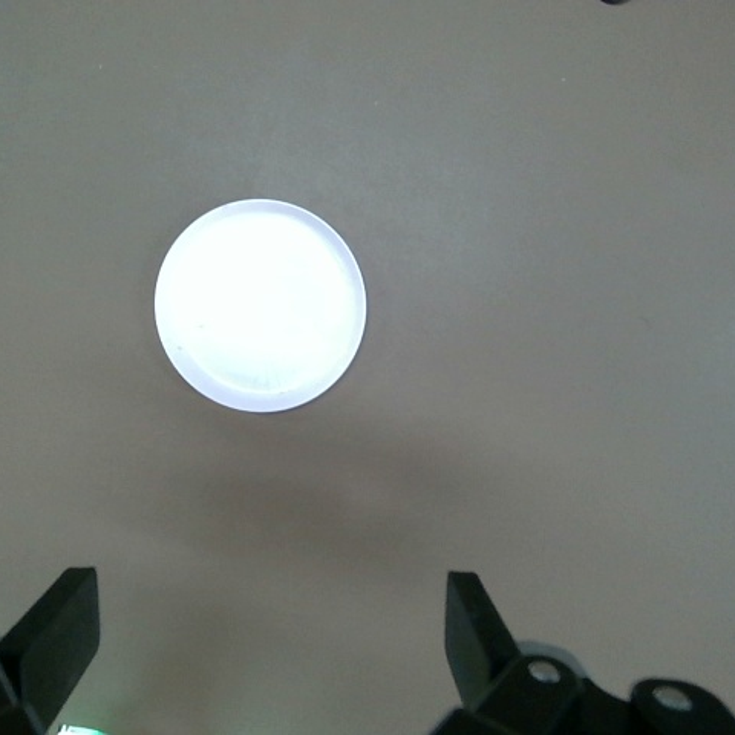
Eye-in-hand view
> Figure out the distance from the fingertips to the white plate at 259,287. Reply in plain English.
That's about 39.3 cm.
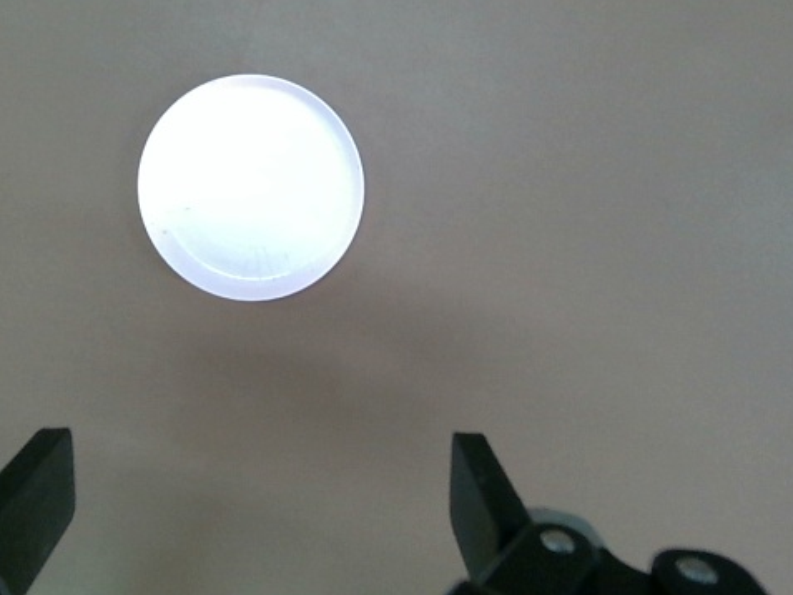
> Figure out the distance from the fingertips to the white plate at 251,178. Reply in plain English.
That's about 38.9 cm.
